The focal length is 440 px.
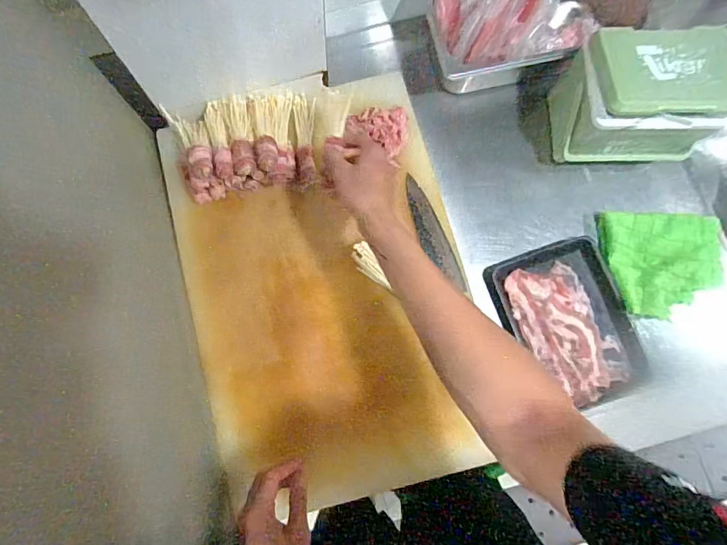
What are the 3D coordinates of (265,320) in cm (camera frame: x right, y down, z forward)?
(-14.2, 6.9, 62.0)

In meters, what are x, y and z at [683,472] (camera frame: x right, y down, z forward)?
(0.949, 0.600, 1.400)

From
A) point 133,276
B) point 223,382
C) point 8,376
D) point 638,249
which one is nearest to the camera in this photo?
point 8,376

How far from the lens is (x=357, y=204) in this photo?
19.57 inches

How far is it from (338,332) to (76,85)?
0.439m

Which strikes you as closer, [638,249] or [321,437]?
[321,437]

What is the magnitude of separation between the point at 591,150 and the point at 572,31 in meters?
0.212

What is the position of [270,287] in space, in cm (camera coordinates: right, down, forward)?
(-13.7, 2.3, 63.0)

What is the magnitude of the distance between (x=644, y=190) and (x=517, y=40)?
1.001ft

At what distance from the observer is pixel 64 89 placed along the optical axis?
0.455m

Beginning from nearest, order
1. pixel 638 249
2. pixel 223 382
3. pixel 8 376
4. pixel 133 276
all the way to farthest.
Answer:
pixel 8 376
pixel 133 276
pixel 223 382
pixel 638 249

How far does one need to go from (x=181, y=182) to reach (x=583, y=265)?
0.599 meters

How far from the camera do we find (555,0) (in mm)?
634

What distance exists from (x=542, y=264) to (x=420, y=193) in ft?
0.670

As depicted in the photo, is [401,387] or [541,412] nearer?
[541,412]

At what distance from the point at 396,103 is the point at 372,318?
0.335 m

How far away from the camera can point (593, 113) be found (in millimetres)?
593

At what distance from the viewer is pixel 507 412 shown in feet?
1.324

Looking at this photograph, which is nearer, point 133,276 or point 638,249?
point 133,276

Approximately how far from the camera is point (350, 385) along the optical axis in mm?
616

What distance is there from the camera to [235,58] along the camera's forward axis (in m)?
0.638

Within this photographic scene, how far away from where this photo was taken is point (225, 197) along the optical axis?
2.102ft

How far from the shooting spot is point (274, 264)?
0.636 m
